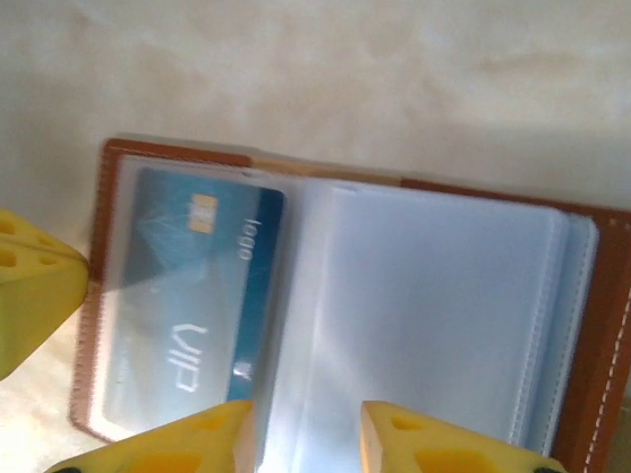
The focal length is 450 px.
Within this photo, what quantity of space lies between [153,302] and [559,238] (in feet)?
0.377

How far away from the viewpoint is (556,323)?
0.332 ft

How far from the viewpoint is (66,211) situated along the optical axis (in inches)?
6.40

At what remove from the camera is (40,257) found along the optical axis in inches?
5.21

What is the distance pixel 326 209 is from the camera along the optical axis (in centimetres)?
12.0

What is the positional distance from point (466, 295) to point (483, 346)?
13 millimetres

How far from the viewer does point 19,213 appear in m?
0.171

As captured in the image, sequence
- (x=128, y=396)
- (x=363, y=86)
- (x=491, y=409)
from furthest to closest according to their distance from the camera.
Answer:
(x=128, y=396) > (x=363, y=86) > (x=491, y=409)

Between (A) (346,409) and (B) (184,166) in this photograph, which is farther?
(B) (184,166)

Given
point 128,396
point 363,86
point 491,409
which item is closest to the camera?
point 491,409

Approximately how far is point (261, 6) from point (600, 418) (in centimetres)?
14.2

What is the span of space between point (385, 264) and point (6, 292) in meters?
0.099

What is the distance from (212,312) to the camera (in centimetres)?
13.1

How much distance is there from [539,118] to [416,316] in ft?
0.185

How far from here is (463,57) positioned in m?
0.115

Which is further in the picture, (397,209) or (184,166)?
(184,166)

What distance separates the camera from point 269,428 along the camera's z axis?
0.410ft

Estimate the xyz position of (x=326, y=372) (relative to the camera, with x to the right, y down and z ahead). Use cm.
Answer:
(0.3, 3.7, 11.9)

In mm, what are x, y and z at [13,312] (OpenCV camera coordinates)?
(-82, 21, 117)

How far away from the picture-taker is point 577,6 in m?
0.107

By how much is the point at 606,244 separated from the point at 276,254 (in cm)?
8.0

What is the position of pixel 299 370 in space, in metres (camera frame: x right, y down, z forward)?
(-0.004, 0.037, 0.121)

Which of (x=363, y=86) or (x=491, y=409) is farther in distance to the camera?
(x=363, y=86)
